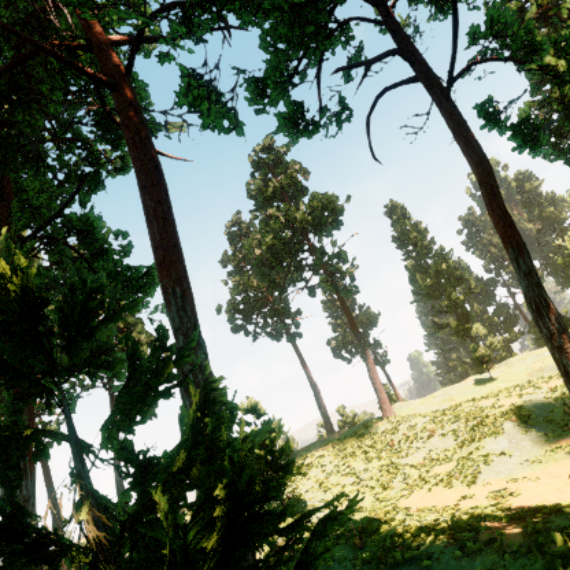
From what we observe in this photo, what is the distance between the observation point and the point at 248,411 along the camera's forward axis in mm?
23225

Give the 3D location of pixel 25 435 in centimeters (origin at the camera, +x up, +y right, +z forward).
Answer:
(-97, -166, 293)

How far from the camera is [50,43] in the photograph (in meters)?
10.7

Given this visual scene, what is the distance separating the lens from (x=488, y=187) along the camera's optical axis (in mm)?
9988

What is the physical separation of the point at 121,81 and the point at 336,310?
52.8 m

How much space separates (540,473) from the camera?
16.9 metres

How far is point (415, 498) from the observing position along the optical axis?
19.4 meters

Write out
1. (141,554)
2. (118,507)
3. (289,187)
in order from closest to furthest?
1. (118,507)
2. (141,554)
3. (289,187)

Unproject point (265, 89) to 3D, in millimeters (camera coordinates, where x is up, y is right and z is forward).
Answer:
(5527, -529, 12613)

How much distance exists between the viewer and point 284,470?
2482mm

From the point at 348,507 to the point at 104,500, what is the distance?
159 cm

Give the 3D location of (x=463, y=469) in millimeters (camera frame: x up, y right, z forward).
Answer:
(-8469, 8230, 19450)

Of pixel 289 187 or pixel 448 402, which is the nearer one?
pixel 448 402

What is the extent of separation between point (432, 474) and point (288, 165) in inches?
1268

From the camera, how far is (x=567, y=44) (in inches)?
386

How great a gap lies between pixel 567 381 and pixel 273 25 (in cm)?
972

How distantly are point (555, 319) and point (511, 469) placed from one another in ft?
40.2

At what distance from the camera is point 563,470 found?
1608cm

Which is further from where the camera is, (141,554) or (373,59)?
(373,59)

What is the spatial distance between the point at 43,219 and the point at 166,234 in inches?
386

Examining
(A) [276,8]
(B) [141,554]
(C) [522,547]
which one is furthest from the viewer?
(C) [522,547]

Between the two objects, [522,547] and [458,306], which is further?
[458,306]

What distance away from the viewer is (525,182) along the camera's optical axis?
243 ft
